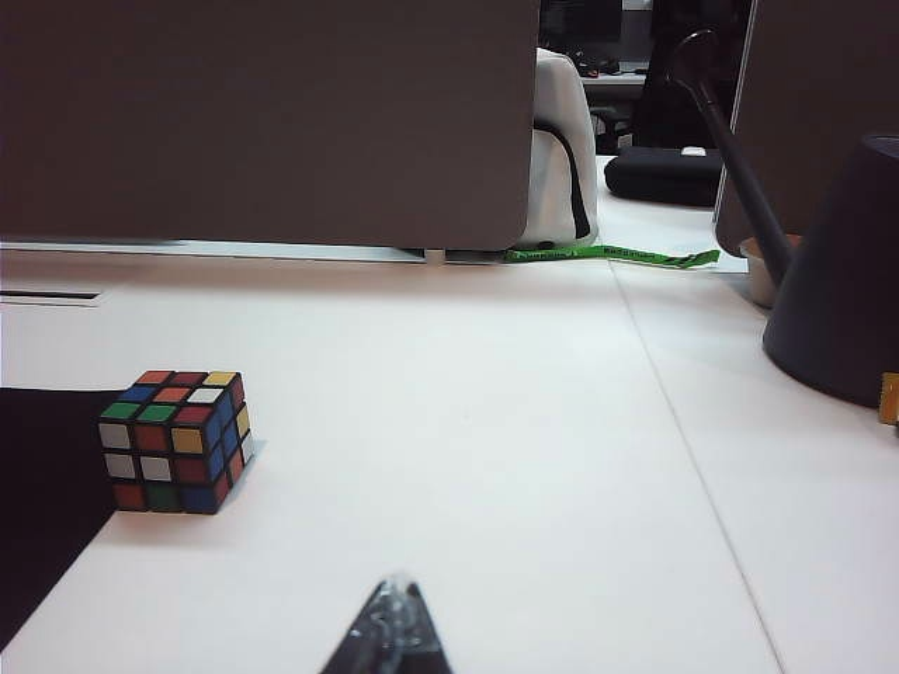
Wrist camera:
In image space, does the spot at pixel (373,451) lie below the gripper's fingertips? no
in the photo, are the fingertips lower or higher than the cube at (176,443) lower
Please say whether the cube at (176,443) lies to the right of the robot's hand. no
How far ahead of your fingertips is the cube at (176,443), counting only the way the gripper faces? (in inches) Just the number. 7.5
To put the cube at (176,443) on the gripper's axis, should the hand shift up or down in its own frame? down
